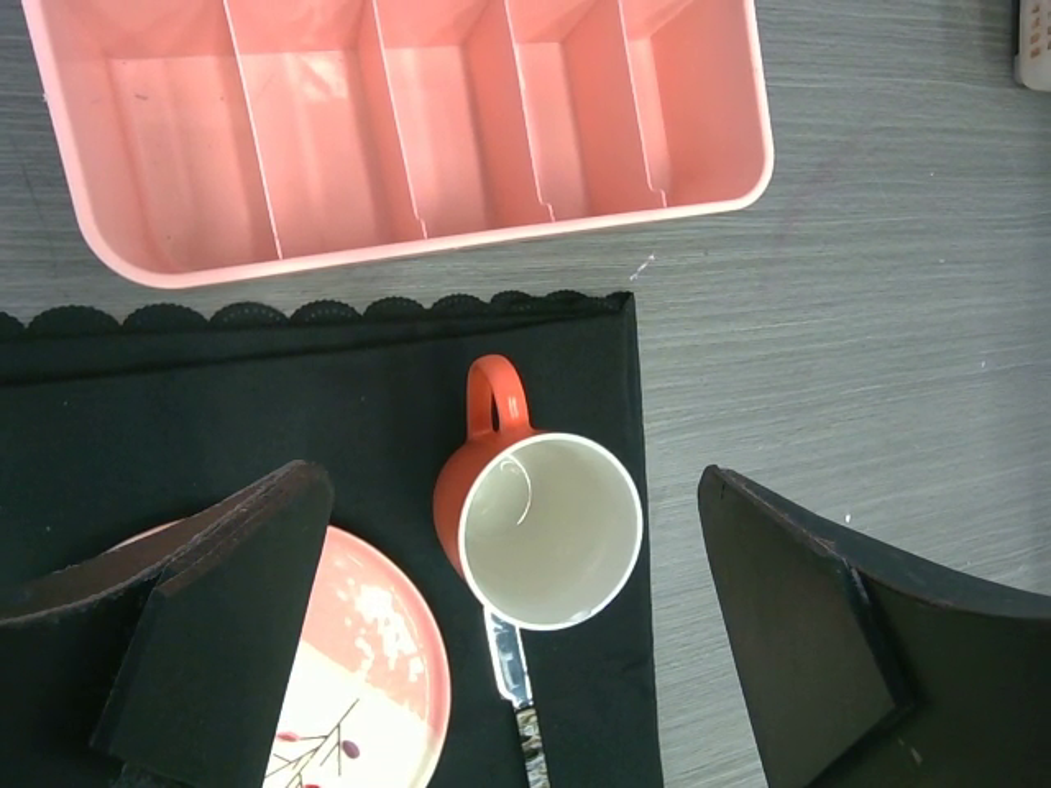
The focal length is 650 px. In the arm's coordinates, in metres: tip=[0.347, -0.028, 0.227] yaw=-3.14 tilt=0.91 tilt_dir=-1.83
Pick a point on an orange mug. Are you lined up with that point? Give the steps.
Orange mug: pixel (537, 509)
Going straight down, the gripper lands at: (392, 428)
Offset right in the image ≈ 0.076 m
Offset up in the image ≈ -0.045 m
Image right, in the arm's axes = (cos(yaw), sin(yaw)) = (cos(-3.14), sin(-3.14)) = (-1.000, -0.002)
Image up, in the arm's axes = (-sin(yaw), cos(yaw)) = (0.002, -1.000)
Move = offset right × image right + offset up × image up = 0.076 × (-1.000, -0.002) + (-0.045) × (0.002, -1.000) = (-0.076, 0.045) m
Target = tip + move = (0.347, -0.028) + (-0.076, 0.045) = (0.271, 0.017) m
Length of the move = √((-0.076)² + 0.045²) = 0.088 m
Lined up (within 0.02 m)? 0.088 ≥ 0.02, so no
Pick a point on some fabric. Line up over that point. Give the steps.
Fabric: pixel (148, 422)
Going straight down, the gripper lands at: (392, 428)
Offset right in the image ≈ -0.115 m
Offset up in the image ≈ 0.004 m
Image right, in the arm's axes = (cos(yaw), sin(yaw)) = (cos(-3.14), sin(-3.14)) = (-1.000, -0.002)
Image up, in the arm's axes = (-sin(yaw), cos(yaw)) = (0.002, -1.000)
Move = offset right × image right + offset up × image up = -0.115 × (-1.000, -0.002) + 0.004 × (0.002, -1.000) = (0.115, -0.004) m
Target = tip + move = (0.347, -0.028) + (0.115, -0.004) = (0.462, -0.032) m
Length of the move = √(0.115² + (-0.004)²) = 0.115 m
Lined up already (within 0.02 m)? 0.115 ≥ 0.02, so no
